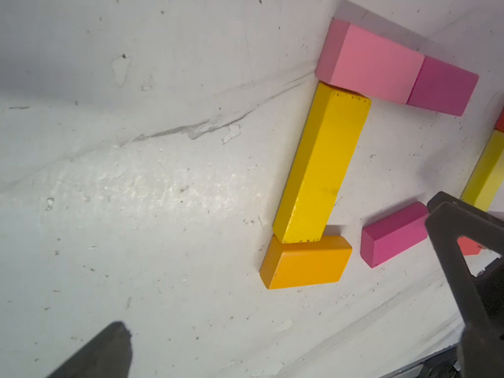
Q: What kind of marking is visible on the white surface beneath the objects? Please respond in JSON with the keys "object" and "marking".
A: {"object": "white surface", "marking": "scuffs and scratches"}
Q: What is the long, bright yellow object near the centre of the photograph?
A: It is a rectangular block.
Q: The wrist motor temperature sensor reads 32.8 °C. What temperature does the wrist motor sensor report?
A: 32.8 °C
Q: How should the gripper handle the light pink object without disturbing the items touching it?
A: The gripper should grasp it gently by its opposite sides and lift it slowly straight up, so that the adjoining items are not pushed aside.
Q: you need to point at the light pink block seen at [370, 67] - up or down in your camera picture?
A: Up.
